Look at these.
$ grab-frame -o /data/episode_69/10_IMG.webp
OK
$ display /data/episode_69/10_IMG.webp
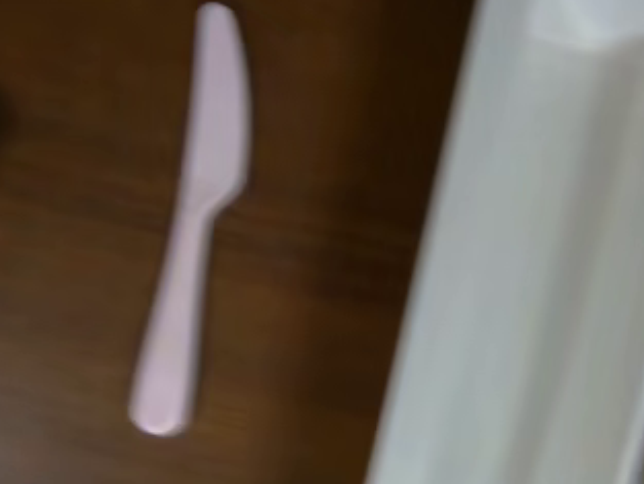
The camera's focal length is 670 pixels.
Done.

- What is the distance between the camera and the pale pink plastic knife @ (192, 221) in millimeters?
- 279 mm.
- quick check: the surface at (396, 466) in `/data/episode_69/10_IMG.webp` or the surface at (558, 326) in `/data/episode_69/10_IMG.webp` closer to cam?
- The surface at (396, 466) in `/data/episode_69/10_IMG.webp`.
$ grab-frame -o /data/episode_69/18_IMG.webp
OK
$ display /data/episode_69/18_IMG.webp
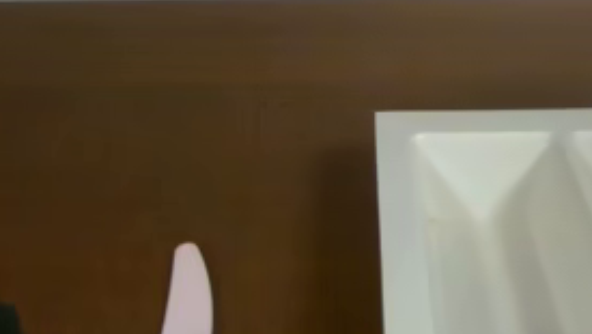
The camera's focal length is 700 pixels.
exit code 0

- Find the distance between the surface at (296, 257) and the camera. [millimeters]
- 351 mm.
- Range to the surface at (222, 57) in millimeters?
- 526 mm.
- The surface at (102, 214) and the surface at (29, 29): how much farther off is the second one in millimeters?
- 198 mm.
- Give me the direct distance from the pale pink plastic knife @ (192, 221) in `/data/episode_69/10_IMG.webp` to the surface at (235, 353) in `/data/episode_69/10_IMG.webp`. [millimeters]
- 57 mm.
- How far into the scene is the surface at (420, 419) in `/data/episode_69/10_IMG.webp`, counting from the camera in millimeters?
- 233 mm.
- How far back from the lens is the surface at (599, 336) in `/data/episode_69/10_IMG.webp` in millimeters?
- 263 mm.
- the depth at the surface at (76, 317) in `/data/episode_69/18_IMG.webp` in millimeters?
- 331 mm.
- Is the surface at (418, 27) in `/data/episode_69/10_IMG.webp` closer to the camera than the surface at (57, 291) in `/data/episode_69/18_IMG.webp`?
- Yes.
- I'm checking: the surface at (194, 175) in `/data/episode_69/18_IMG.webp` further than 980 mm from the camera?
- No.
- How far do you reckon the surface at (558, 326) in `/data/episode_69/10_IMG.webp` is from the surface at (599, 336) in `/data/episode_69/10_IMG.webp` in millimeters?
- 19 mm.
